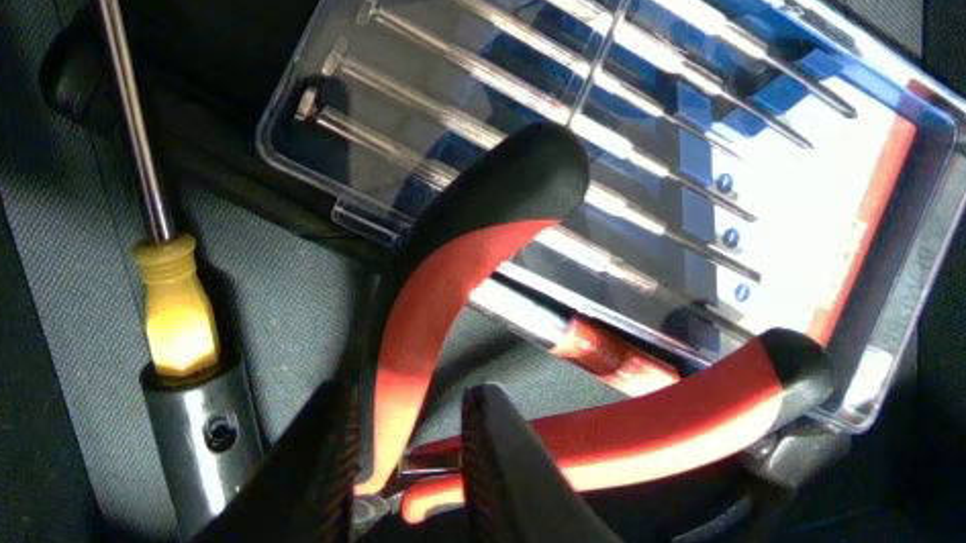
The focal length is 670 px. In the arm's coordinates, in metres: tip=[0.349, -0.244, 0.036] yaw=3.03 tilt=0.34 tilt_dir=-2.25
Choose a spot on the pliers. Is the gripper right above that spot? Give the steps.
Pliers: at (625, 443)
Going straight down, the gripper lands at: (374, 317)
Offset right in the image ~ 0.033 m
Offset up in the image ~ -0.005 m
Image right, in the arm's axes = (cos(yaw), sin(yaw)) = (cos(3.03), sin(3.03)) = (-0.994, 0.111)
Image up, in the arm's axes = (-sin(yaw), cos(yaw)) = (-0.111, -0.994)
Move = offset right * image right + offset up * image up = 0.033 * (-0.994, 0.111) + (-0.005) * (-0.111, -0.994) = (-0.032, 0.009) m
New position = tip + move = (0.349, -0.244) + (-0.032, 0.009) = (0.317, -0.235) m
Length of the move = sqrt((-0.032)**2 + 0.009**2) = 0.033 m
Lined up (within 0.02 m)? 0.033 >= 0.02, so no
